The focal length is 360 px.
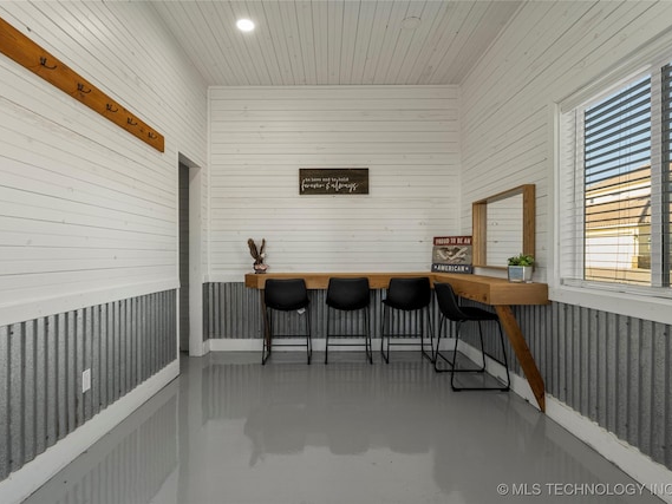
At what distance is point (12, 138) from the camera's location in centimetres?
172

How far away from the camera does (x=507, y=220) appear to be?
3.44 m

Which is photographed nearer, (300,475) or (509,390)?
(300,475)

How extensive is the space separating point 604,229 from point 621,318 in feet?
2.01

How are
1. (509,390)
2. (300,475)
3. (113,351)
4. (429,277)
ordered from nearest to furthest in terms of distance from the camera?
(300,475) → (113,351) → (509,390) → (429,277)

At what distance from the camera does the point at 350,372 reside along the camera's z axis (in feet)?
12.1

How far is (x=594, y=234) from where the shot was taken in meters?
2.41

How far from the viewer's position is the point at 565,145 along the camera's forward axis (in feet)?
8.62

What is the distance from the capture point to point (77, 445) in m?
2.14

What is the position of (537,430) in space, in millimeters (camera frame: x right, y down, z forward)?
(1393, 1230, 2483)

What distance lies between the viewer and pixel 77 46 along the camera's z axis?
7.11ft

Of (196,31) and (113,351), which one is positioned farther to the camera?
(196,31)

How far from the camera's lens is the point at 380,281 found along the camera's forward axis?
4063mm

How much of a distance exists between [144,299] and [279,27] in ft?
8.91

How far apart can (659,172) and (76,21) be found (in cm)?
341

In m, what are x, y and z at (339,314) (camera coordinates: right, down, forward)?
(0.04, 0.78, 4.49)

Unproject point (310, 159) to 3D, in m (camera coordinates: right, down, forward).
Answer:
(-0.33, -1.15, 4.51)

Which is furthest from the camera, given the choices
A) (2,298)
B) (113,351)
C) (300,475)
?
(113,351)

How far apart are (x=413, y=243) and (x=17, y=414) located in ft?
12.7

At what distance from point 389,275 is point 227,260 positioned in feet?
6.65

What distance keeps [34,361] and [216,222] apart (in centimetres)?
285

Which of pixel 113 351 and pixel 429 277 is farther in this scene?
pixel 429 277

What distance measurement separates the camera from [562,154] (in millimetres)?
2634
